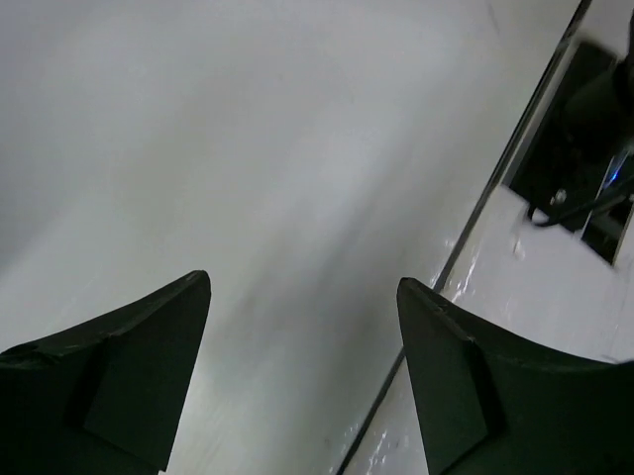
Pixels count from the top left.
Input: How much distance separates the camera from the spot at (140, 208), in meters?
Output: 0.271 m
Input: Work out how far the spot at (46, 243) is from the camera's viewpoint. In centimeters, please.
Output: 25.5 cm
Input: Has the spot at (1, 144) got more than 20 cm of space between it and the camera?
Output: Yep
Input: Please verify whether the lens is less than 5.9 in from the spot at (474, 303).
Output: Nope
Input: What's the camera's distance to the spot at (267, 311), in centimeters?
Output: 27.1 cm
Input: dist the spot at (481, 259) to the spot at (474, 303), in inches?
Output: 1.4 in
